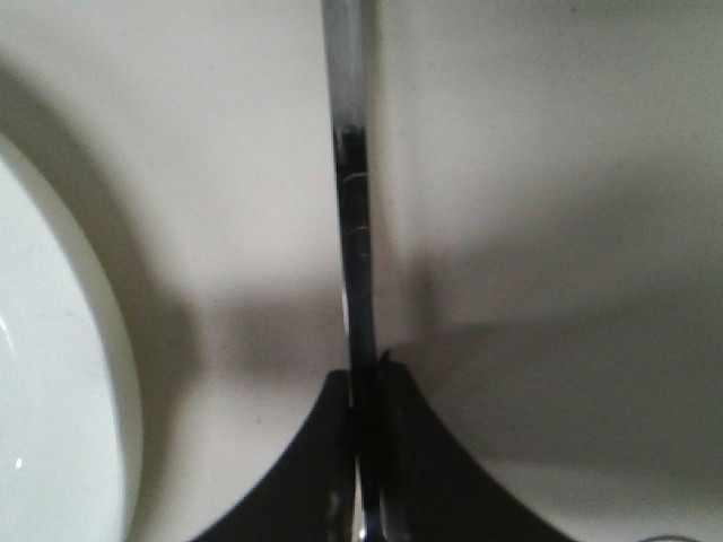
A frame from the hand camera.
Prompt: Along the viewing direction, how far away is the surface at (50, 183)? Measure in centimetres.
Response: Maybe 13.5 centimetres.

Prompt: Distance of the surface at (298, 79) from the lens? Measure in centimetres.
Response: Close to 11.7 centimetres.

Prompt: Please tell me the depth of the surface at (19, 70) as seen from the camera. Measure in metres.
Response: Its depth is about 0.131 metres.

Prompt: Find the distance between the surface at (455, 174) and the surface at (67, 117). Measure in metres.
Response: I'd say 0.090 metres.

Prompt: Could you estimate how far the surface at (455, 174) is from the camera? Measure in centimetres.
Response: I'd say 11.7 centimetres.

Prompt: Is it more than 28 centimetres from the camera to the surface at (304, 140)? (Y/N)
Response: N

